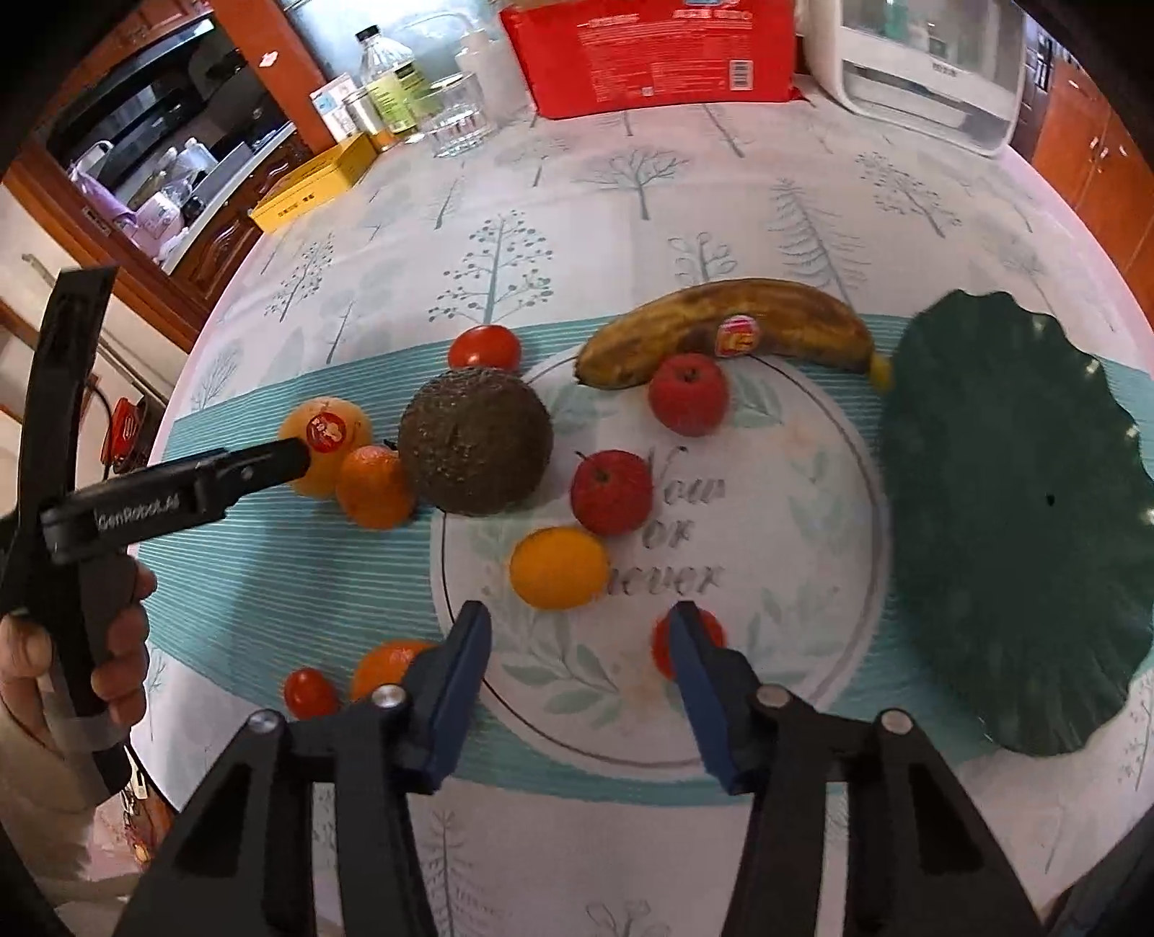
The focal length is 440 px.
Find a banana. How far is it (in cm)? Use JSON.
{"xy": [730, 317], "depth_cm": 17.2}
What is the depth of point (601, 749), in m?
0.153
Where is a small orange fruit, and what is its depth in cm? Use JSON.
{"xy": [374, 492], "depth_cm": 18.4}
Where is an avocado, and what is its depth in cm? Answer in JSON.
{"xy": [474, 444], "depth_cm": 14.8}
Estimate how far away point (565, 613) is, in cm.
17.6
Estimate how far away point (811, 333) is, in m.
0.167
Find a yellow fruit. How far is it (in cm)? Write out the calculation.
Location: (559, 567)
Endpoints: (509, 568), (609, 568)
Size in pixels = 609 - 509 = 100 px
Physical size ~ 3.7 cm
Depth = focal length * physical size / size in pixels = 440 * 3.7 / 100 = 16.3 cm
